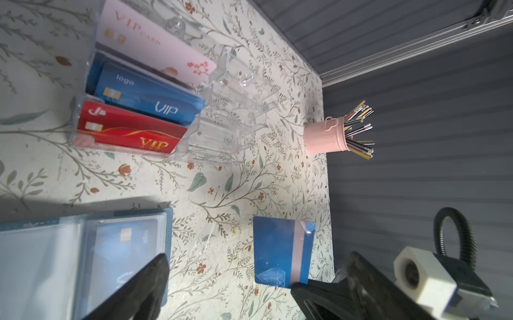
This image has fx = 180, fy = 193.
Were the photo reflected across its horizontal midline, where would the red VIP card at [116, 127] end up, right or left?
left
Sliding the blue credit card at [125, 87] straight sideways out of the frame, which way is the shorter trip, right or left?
left
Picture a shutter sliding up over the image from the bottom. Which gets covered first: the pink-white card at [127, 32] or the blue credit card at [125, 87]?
the blue credit card
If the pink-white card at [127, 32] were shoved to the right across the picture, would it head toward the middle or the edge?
the middle
